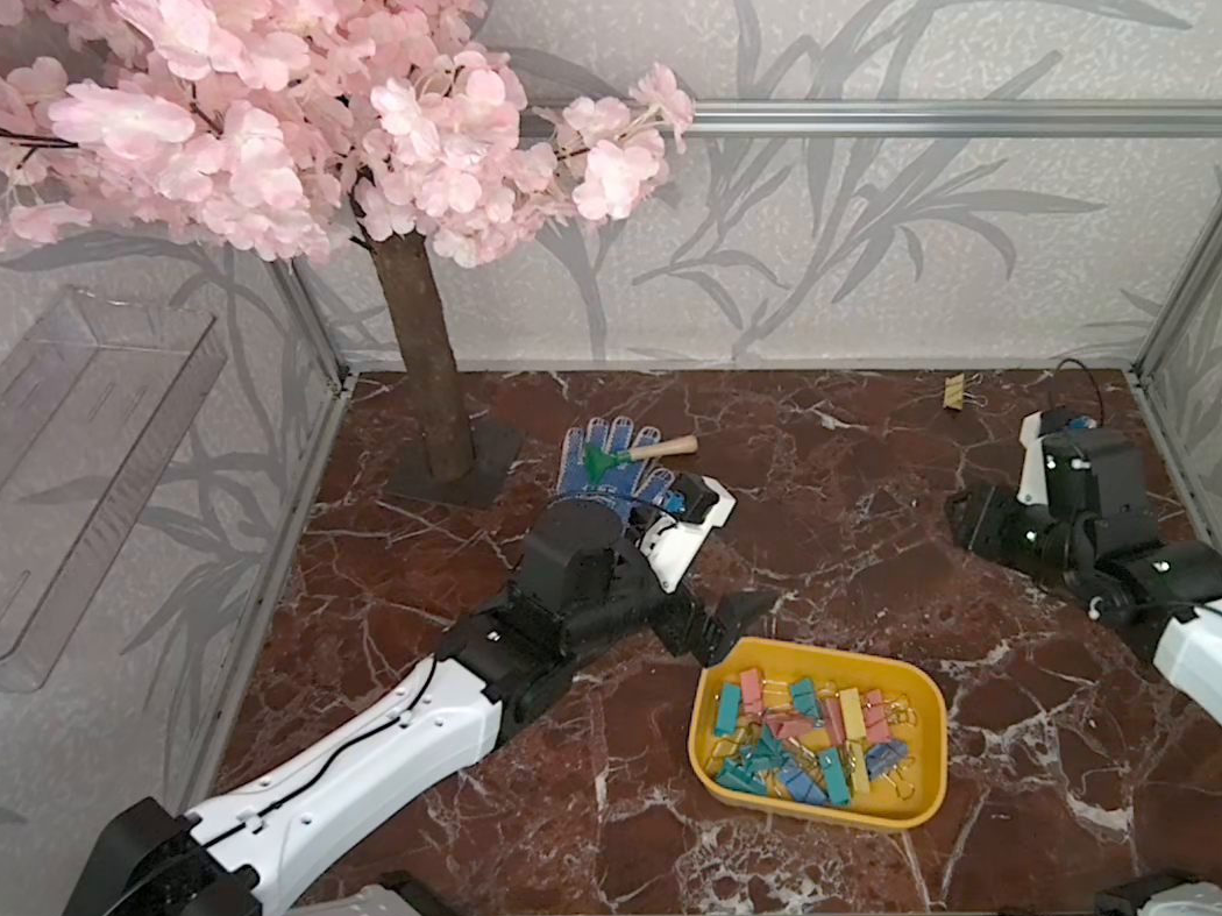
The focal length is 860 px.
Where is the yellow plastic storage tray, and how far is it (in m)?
(842, 731), 0.873 m
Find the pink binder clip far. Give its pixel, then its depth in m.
(876, 701), 0.884 m
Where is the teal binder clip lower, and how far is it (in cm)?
(729, 707), 88.9 cm
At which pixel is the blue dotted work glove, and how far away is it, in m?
(637, 475), 1.111 m
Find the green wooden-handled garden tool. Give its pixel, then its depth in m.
(599, 461), 1.120 m
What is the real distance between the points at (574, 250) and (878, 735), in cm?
69.7
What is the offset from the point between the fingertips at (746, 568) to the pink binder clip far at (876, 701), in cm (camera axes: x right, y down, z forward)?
14.0, 15.4, 11.2
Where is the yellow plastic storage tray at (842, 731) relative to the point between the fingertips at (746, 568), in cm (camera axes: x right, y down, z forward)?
10.2, 18.1, 10.1
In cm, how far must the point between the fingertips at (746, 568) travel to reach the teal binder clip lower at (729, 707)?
19.9
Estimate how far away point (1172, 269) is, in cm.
115.7
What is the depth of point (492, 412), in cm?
118.8
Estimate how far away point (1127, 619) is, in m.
0.568
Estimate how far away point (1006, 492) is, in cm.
72.6
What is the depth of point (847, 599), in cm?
99.8
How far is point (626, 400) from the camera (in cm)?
120.1
